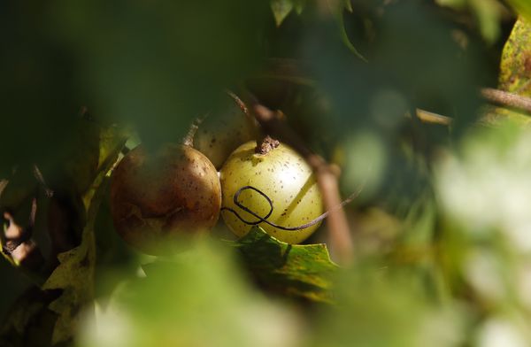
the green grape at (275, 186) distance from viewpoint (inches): 9.6
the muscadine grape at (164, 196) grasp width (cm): 2.4
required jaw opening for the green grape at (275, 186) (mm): 23
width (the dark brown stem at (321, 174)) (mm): 3
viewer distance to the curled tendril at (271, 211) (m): 0.242
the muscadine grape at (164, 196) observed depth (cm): 22.7
